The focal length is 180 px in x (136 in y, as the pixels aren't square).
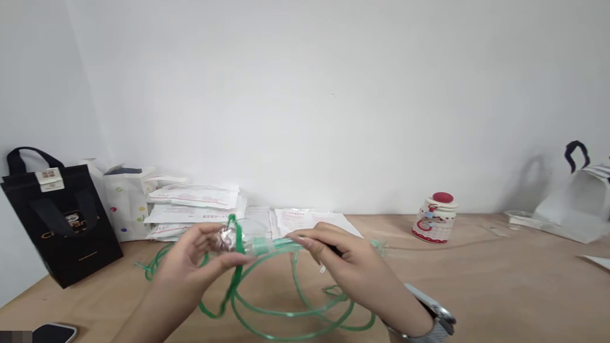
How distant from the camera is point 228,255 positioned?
0.554 ft

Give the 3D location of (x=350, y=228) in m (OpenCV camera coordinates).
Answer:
(0.131, 0.233, 0.648)

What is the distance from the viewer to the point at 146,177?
40.1cm

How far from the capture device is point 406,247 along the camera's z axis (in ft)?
2.012

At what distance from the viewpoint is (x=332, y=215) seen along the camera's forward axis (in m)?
0.706

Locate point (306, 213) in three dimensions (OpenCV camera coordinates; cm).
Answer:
(-0.3, 19.3, 67.9)

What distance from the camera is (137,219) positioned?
418 millimetres

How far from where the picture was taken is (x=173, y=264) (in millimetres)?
153

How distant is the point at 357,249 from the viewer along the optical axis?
0.199m

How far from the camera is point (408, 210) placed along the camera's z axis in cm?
79.9

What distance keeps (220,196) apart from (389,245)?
0.507 metres

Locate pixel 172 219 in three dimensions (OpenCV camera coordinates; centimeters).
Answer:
(-33.8, 16.8, 41.5)

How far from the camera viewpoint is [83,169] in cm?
27.1
